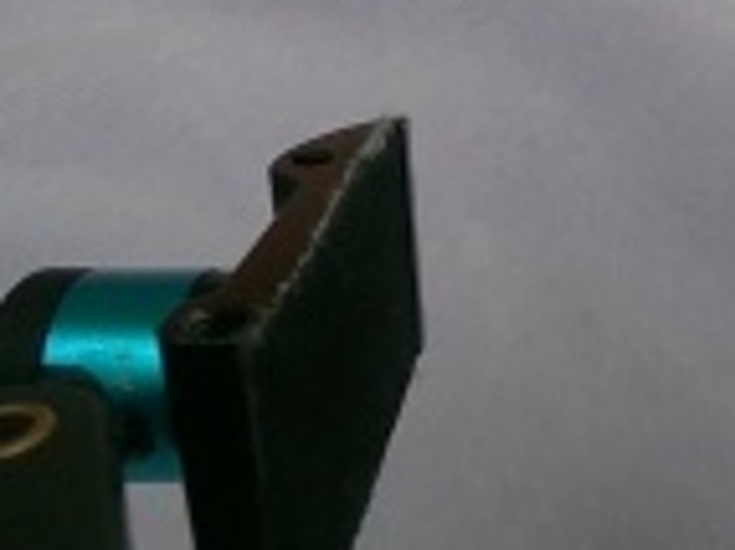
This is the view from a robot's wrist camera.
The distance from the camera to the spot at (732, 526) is 5.5in.
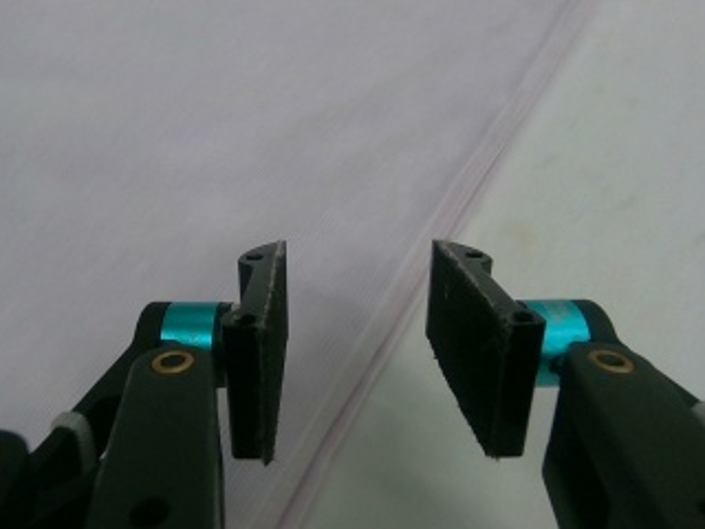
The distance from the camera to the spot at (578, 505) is 2.6in.
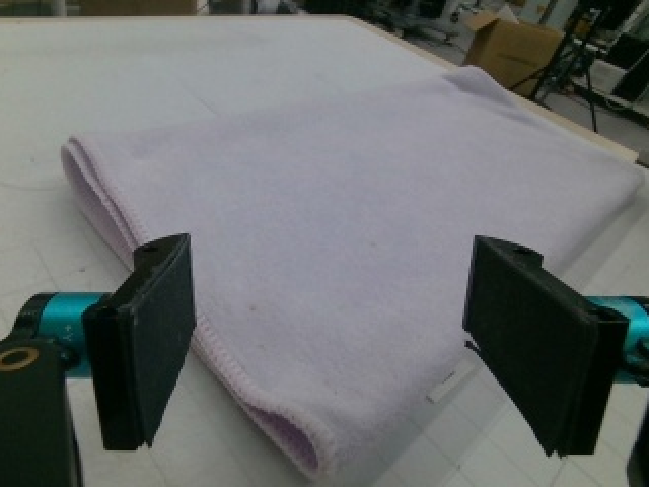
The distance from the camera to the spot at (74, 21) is 14.2in.
